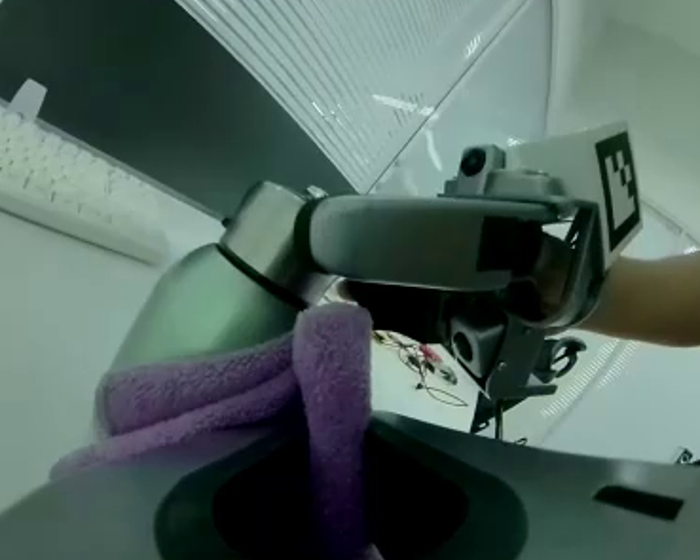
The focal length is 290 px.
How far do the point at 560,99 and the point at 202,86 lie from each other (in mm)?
2097

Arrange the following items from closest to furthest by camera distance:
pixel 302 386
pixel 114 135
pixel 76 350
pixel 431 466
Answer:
1. pixel 431 466
2. pixel 302 386
3. pixel 76 350
4. pixel 114 135

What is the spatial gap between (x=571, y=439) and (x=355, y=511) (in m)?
2.110

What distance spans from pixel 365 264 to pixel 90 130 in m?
0.471

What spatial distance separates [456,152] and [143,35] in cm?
108.3

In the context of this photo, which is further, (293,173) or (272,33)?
(293,173)

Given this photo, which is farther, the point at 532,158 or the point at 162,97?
the point at 162,97

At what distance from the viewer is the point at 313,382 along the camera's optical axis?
88mm

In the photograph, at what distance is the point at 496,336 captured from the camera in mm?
138

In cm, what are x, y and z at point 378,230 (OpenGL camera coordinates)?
(0.8, 1.4, -7.9)

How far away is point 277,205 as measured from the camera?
9.6 cm

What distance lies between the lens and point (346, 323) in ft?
0.322

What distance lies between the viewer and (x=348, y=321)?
0.099m

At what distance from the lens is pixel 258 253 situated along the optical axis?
93 mm

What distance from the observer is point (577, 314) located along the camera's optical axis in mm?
109

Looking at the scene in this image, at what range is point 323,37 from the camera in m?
0.456

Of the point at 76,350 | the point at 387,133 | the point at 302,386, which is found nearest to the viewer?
the point at 302,386

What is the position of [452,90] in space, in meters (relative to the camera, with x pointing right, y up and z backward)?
(0.340, 0.614, -0.809)

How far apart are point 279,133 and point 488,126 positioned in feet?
3.403

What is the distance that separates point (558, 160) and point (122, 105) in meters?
0.499

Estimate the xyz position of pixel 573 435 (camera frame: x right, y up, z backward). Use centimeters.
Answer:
(138.7, -95.5, -140.9)

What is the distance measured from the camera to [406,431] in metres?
0.079
